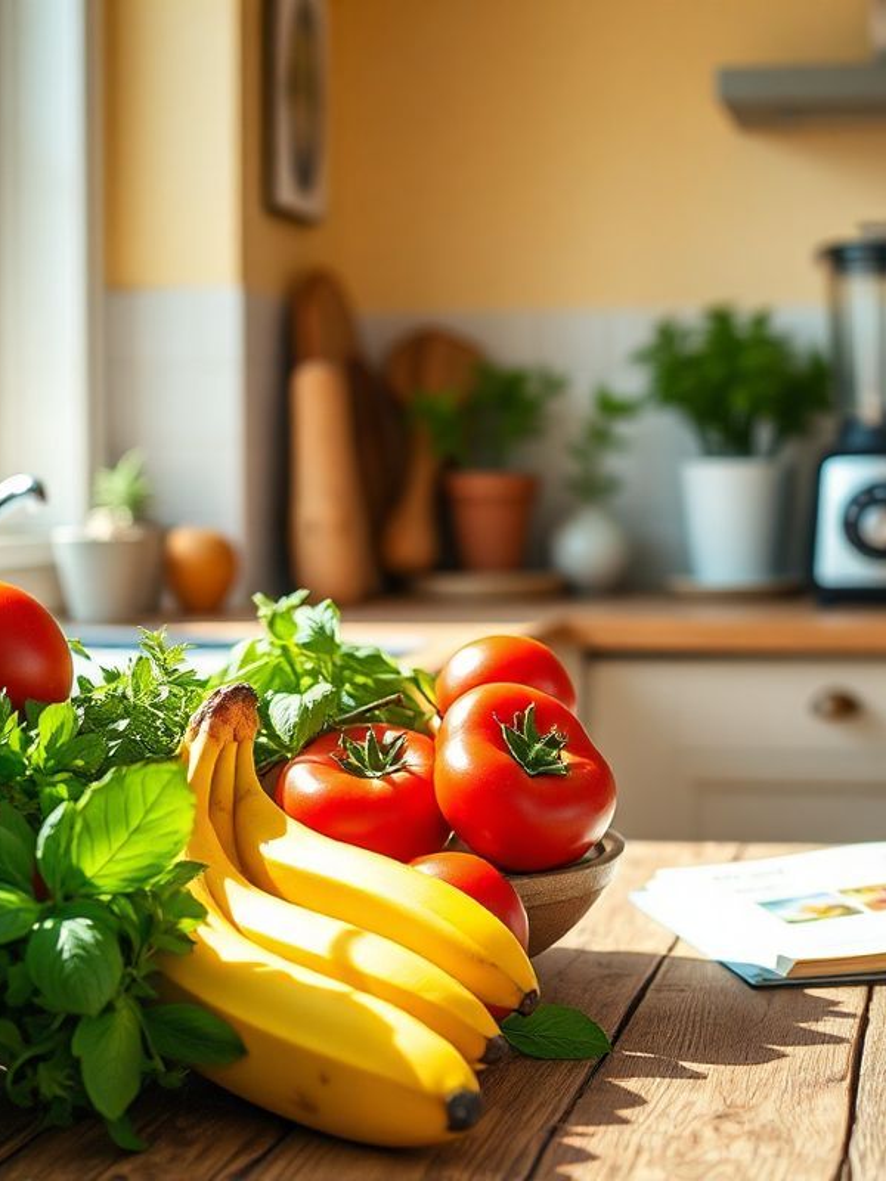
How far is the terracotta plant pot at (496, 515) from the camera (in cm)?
318.0
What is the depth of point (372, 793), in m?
0.925
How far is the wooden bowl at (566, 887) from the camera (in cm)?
95.6
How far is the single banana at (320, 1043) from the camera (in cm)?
73.6
